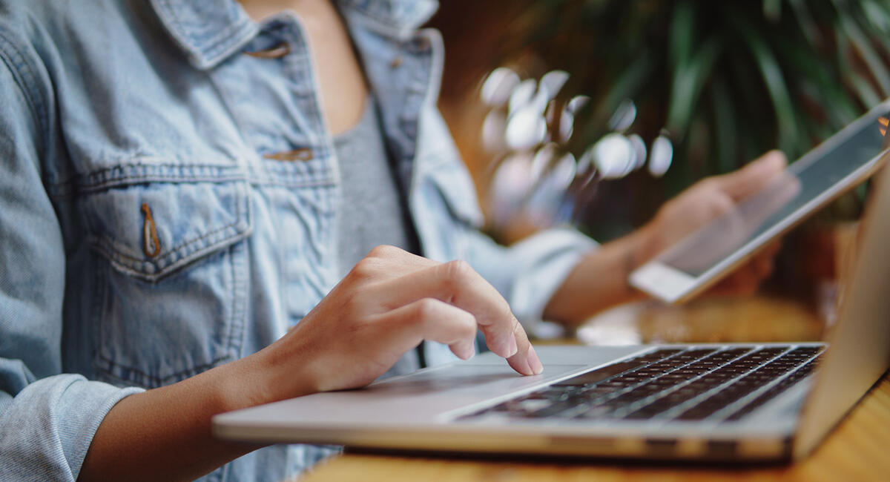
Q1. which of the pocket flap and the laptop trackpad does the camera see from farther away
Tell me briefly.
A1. the pocket flap

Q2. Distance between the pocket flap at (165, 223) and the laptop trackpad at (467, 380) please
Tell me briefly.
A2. It's about 22 cm.

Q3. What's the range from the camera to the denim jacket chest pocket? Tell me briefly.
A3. Its depth is about 47 cm.

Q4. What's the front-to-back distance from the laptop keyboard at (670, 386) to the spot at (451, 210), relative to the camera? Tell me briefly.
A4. About 38 cm further away.

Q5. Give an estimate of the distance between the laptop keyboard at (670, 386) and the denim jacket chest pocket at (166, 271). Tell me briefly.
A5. Around 30 cm.

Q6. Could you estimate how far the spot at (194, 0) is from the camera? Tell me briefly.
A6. Maybe 53 cm.

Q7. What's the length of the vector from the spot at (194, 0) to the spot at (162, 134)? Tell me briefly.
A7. Roughly 11 cm in a straight line.

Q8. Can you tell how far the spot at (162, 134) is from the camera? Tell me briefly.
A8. That's 48 cm.

